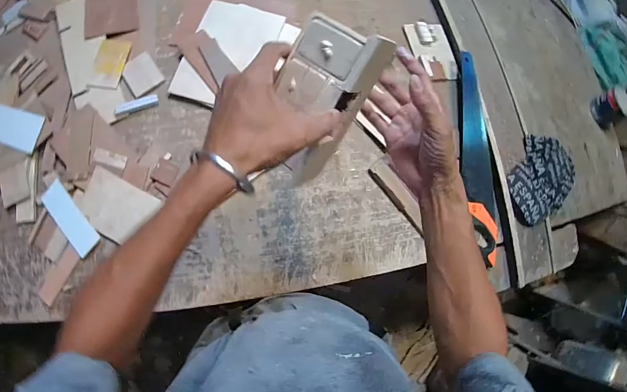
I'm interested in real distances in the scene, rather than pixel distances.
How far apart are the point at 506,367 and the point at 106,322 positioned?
38.2cm

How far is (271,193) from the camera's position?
74.0 cm

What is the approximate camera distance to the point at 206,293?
2.210 feet

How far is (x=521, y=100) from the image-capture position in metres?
0.929

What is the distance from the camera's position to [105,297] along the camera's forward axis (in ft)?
0.858

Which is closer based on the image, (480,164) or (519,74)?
(480,164)

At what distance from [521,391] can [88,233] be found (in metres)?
0.734

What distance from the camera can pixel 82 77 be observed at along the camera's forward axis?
69.1cm

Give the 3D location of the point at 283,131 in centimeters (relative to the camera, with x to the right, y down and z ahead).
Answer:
(-2.4, -5.4, 30.2)

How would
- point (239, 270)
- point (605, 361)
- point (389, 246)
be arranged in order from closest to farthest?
point (239, 270) → point (389, 246) → point (605, 361)

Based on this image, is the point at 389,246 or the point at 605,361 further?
the point at 605,361

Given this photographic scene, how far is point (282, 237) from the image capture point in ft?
2.402

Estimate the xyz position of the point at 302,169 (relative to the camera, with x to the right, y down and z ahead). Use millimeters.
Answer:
(-11, -26, 368)

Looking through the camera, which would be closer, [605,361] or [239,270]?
[239,270]

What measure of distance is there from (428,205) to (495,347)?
18.6 centimetres

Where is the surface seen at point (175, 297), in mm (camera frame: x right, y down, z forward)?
(-267, 198, 659)

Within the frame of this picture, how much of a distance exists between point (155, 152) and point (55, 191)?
240mm

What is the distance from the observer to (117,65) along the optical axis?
71.2cm

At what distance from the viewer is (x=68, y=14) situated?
2.336ft

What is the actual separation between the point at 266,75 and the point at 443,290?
299mm

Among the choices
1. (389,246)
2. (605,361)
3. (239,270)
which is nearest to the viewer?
(239,270)

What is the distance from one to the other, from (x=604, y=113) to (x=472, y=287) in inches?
47.22

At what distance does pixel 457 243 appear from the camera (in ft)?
1.278
